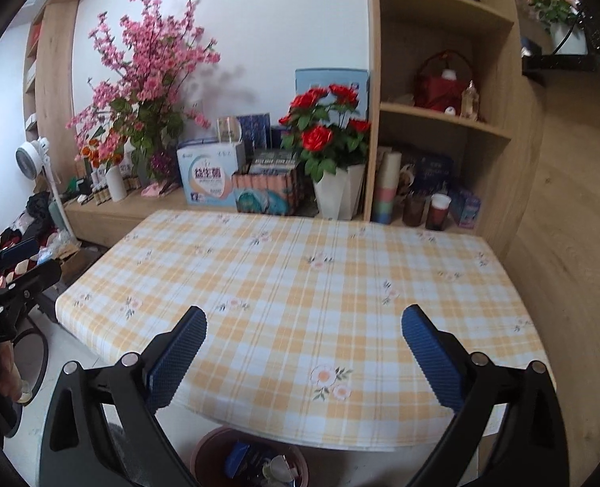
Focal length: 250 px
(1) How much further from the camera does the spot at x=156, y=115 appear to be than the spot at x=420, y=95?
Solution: 23.5 centimeters
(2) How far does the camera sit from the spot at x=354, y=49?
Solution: 72.3 centimeters
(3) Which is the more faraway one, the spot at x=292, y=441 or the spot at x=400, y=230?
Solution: the spot at x=400, y=230
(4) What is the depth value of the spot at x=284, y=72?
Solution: 83.9 centimeters
